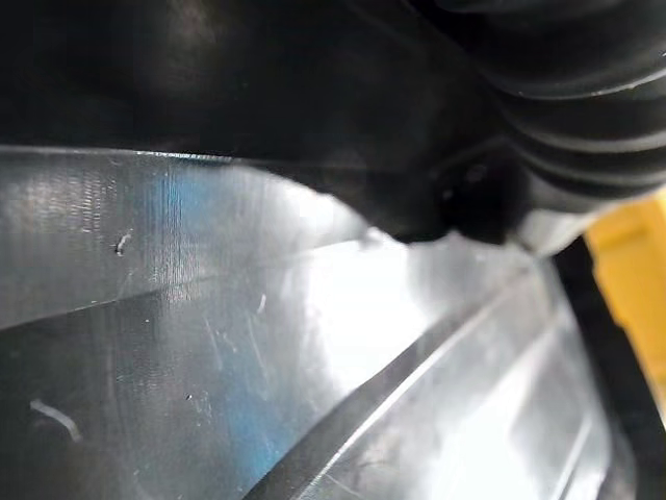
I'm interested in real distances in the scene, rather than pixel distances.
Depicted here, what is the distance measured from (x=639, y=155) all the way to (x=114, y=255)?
0.088 m

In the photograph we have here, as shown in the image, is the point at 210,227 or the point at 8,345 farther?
the point at 210,227

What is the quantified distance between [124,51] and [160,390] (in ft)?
0.177

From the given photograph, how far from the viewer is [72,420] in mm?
47

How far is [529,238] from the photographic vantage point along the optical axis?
8.9cm

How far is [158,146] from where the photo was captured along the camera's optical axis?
6.1 centimetres

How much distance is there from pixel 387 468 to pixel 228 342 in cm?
5.6

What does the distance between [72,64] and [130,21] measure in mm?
11

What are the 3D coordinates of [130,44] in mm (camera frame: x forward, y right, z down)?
(45, -31, -31)

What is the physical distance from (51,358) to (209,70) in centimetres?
5.1

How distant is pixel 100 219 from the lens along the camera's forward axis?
5.4 centimetres

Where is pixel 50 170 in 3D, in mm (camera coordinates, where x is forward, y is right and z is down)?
(51, -47, -14)

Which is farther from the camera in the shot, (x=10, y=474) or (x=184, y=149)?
(x=184, y=149)

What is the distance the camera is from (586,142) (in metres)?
0.051

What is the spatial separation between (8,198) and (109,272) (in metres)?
0.017

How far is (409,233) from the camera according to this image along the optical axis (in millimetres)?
107

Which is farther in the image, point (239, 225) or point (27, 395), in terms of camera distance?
point (239, 225)

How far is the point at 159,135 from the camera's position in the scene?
0.060m

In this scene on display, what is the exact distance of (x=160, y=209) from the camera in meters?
0.061

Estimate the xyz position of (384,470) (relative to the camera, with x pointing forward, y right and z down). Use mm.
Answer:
(84, 11, 56)

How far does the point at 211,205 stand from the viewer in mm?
68
